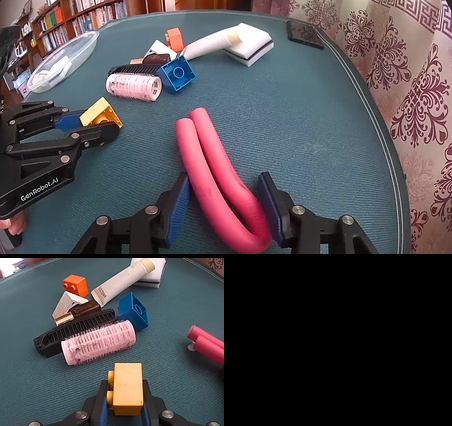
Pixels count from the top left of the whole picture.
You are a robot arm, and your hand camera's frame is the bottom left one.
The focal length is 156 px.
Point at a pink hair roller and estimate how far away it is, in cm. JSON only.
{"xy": [98, 342], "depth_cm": 14.2}
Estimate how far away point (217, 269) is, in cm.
31.9
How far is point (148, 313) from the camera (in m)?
0.200
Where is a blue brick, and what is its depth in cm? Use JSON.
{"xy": [133, 311], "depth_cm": 15.6}
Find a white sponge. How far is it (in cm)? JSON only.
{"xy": [151, 273], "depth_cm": 21.4}
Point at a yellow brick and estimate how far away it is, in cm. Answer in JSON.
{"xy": [127, 389], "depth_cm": 9.8}
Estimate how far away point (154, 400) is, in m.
0.094
